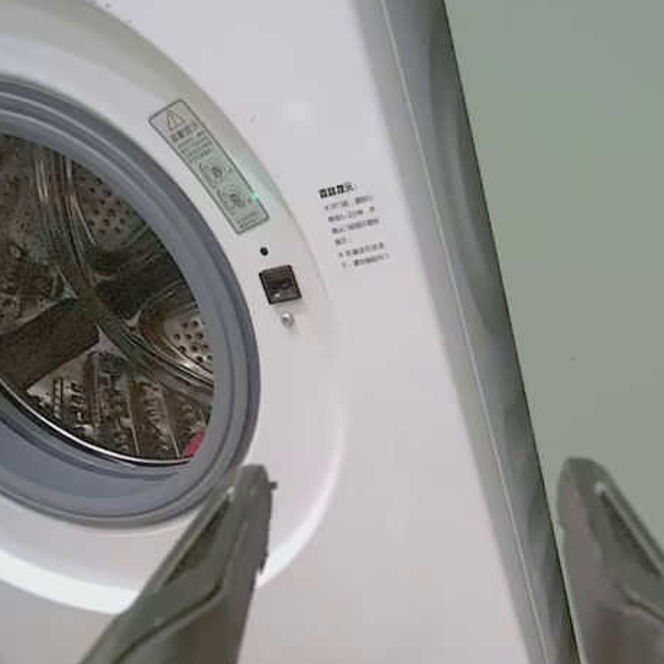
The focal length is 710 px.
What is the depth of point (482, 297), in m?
0.429
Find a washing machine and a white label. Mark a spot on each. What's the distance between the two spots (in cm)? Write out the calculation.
Washing machine: pixel (20, 106), depth ≈ 41.9 cm
White label: pixel (181, 128), depth ≈ 41.0 cm
Gap across the image ≈ 10.2 cm
Depth gap = 41.9 - 41.0 = 0.9 cm
Total distance = √(gap across the image² + depth gap²) = √(10.2² + 0.9²) = 10.2 cm
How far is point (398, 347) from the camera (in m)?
0.430
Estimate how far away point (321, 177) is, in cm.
38.9
